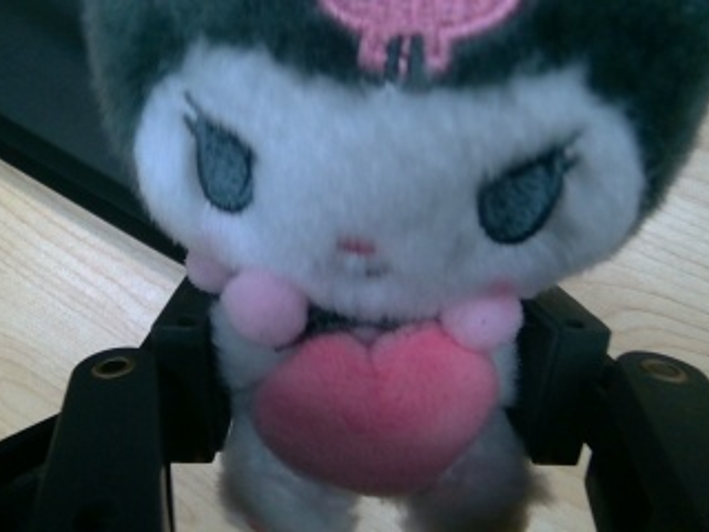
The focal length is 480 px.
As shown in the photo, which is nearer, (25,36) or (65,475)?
(65,475)

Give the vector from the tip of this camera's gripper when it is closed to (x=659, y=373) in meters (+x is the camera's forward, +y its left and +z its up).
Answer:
(-0.042, -0.042, -0.009)

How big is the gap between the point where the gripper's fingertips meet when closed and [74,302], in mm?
141

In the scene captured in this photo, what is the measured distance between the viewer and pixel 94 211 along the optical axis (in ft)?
0.621

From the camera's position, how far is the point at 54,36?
0.621 ft

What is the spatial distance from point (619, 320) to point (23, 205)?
0.242m

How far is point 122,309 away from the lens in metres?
0.191

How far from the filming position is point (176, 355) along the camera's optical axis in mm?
74

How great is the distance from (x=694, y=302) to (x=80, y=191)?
241mm

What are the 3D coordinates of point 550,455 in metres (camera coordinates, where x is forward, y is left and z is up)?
(0.084, -0.033, -0.032)

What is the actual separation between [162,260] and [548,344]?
0.157 m

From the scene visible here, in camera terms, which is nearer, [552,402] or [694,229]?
[552,402]

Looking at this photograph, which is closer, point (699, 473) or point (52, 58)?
point (699, 473)

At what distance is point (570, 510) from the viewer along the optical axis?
0.188 metres

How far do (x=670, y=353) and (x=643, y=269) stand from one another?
33 millimetres

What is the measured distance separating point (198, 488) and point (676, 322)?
7.69 inches

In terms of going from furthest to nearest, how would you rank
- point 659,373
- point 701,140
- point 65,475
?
point 701,140, point 659,373, point 65,475

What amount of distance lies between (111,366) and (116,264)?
13.7cm

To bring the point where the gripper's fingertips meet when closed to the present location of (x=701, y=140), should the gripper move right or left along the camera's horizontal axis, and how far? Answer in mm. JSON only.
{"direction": "right", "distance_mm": 127}

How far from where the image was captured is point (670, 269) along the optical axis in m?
0.187

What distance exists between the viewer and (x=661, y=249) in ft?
0.613

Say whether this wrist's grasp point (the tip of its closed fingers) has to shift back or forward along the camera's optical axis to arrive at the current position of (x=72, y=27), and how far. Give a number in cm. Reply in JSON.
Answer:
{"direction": "forward", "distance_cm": 7.6}

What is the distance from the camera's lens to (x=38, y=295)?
0.192 m

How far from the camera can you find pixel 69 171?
0.618 feet

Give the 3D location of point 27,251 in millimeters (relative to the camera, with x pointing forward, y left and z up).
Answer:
(192, 138, 6)

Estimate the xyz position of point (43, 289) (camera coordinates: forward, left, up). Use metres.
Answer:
(0.192, 0.131, -0.010)

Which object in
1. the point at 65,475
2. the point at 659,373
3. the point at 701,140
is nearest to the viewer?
the point at 65,475
